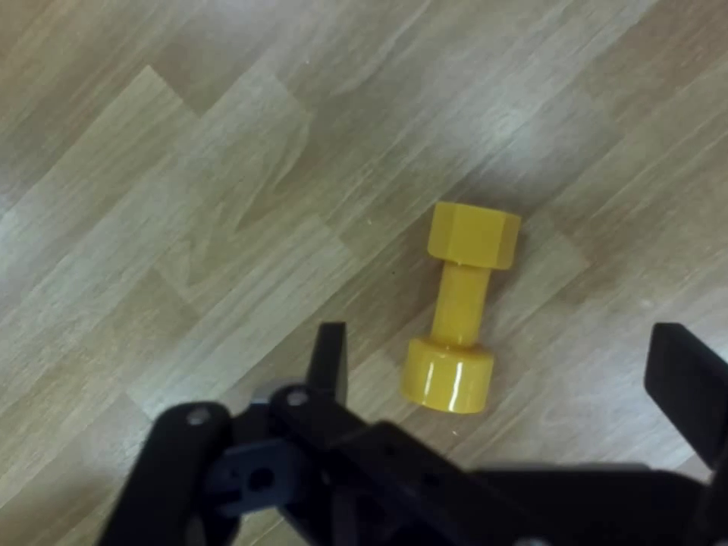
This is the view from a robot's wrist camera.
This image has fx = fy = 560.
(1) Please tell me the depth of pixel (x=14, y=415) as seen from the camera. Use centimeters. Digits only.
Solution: 23.8
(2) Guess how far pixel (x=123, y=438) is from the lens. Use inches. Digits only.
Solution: 9.2
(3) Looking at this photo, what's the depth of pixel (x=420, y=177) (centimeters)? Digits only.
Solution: 20.2
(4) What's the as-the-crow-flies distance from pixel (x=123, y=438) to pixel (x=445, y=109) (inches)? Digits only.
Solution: 7.2
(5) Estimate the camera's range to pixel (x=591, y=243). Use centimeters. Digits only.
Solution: 19.8
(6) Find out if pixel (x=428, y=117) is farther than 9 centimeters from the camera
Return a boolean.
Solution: True
